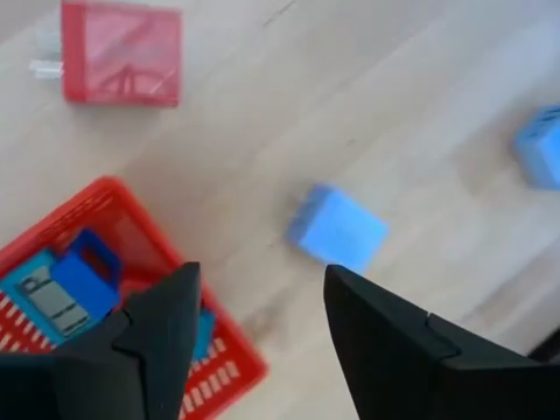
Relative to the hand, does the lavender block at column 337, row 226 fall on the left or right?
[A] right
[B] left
[A]
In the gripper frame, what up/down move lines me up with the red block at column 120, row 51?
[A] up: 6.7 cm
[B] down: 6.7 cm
[A]
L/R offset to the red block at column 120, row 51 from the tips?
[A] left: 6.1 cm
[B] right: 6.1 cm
[A]
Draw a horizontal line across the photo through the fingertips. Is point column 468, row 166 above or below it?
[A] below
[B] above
[B]
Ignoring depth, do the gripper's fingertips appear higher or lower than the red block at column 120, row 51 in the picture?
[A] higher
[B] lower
[B]
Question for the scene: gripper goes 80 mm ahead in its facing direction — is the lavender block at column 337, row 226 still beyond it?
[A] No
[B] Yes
[B]
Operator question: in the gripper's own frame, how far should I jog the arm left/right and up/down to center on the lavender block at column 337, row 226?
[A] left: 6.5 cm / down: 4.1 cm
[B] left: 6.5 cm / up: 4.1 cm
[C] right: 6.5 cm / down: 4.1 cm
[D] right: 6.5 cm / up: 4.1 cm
[C]
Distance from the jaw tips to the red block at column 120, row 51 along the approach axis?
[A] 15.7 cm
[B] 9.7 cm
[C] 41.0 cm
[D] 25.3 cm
[B]
